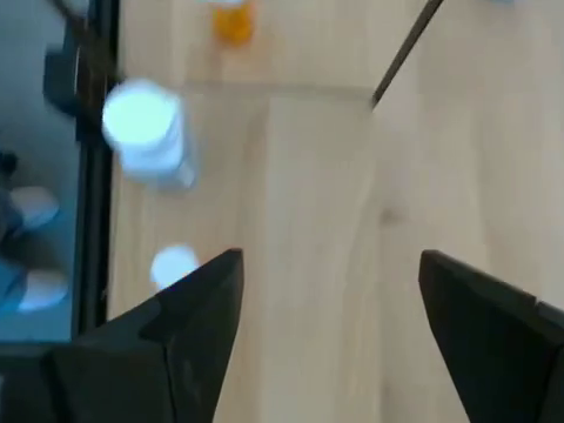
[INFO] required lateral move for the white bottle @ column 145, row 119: Left
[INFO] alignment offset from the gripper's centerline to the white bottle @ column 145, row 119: Left by 9 centimetres; up by 3 centimetres
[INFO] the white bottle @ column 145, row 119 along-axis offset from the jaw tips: 12 centimetres
